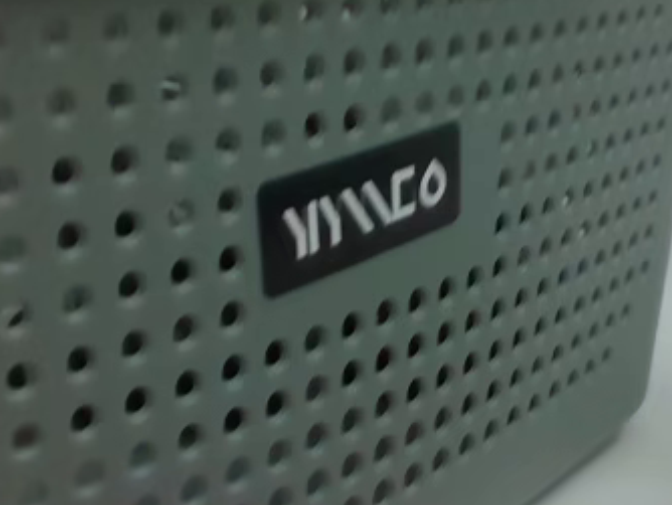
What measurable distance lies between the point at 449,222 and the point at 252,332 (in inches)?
2.27

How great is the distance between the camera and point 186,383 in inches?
8.38

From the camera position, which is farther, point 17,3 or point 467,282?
point 467,282

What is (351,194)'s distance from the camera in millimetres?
230

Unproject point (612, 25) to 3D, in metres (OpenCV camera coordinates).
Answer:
(0.066, -0.054, 0.292)

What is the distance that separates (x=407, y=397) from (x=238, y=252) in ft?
0.221

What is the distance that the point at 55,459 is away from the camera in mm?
194

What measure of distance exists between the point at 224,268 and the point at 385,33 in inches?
2.13

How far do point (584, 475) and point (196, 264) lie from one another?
184mm

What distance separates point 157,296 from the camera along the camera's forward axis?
0.660 ft

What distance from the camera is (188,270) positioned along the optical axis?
0.205 meters

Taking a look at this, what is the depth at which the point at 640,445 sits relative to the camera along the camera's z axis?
371mm

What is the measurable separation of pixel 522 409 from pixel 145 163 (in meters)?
0.139

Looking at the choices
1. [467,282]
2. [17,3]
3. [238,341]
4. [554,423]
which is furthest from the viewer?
[554,423]

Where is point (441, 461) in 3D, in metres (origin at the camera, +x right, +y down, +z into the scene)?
(0.024, 0.048, 0.278)

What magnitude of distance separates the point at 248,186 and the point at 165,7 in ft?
0.114

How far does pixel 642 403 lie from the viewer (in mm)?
374

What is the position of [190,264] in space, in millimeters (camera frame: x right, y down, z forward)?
(-24, 2, 205)

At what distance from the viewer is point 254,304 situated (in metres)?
0.217

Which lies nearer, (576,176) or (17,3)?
(17,3)

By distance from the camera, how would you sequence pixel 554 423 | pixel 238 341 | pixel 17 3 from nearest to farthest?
pixel 17 3, pixel 238 341, pixel 554 423

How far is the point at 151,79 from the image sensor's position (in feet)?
0.627

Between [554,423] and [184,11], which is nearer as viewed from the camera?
[184,11]
